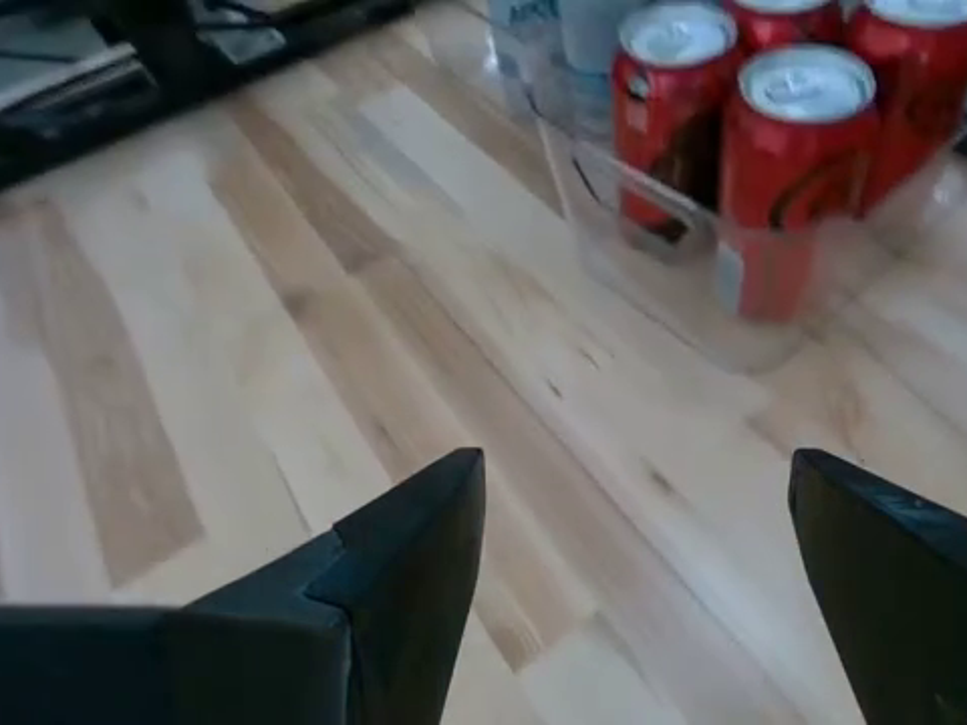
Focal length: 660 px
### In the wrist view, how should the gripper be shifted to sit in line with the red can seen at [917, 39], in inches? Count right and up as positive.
[5.5, 3.6]

